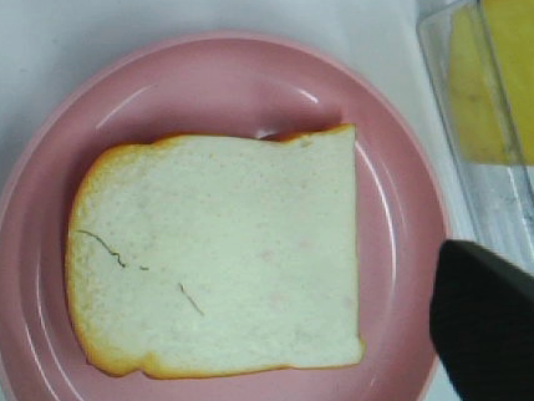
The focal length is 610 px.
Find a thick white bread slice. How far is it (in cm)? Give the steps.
Pixel: (213, 259)
Edges: (66, 264), (355, 245)
Span in pixels = √((355 - 66)² + (264 - 245)²) = 290 px
Real span ≈ 13.2 cm
Distance from the camera = focal length · real span / span in pixels = 610 · 13.2 / 290 = 27.8 cm
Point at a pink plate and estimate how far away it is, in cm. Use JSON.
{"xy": [220, 84], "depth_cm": 28.6}
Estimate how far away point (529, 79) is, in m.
0.263
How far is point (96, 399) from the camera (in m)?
0.267
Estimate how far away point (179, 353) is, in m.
0.260
